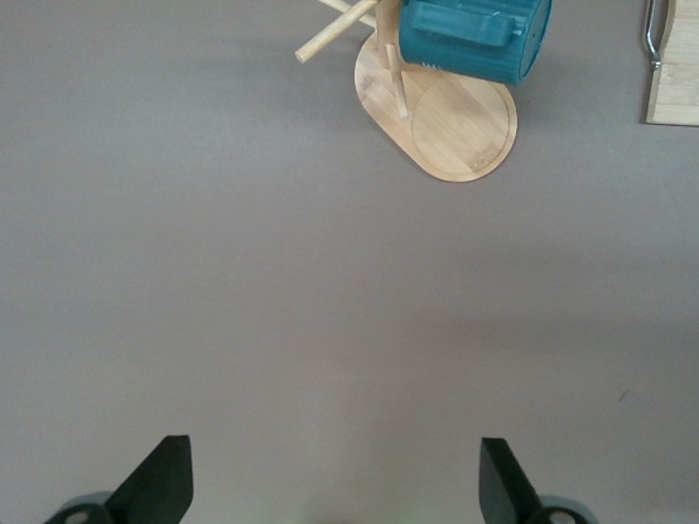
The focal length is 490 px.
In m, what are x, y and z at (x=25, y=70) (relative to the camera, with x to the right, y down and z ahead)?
(-0.404, -0.239, 0.631)

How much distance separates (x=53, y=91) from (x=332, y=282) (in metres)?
0.425

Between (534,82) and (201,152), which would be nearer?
(534,82)

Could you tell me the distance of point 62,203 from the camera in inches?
25.80

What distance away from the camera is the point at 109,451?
71.1 centimetres

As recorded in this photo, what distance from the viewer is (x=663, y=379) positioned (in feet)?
2.097

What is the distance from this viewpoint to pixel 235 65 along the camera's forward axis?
614 mm

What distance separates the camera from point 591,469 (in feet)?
2.188

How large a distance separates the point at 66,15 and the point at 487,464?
713mm

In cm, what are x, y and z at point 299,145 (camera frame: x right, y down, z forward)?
(-6.2, -14.6, 62.4)

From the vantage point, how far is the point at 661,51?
1.854ft

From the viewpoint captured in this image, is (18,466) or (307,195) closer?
(307,195)

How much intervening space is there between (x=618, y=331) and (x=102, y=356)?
27.83 inches

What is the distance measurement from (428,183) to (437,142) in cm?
5.2

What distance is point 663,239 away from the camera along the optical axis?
2.003 feet

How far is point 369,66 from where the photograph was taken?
23.38 inches

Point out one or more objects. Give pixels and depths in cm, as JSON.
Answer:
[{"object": "cup", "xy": [475, 25], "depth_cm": 33.8}]
